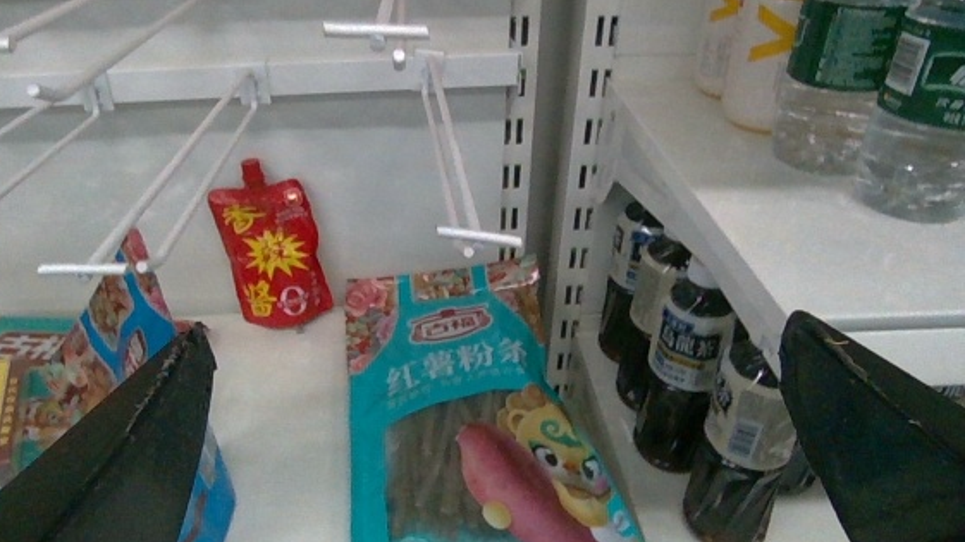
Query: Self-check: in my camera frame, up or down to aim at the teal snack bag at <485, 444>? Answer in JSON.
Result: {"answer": "down"}
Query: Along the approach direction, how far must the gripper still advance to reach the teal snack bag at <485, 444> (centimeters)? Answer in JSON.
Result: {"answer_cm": 26.9}
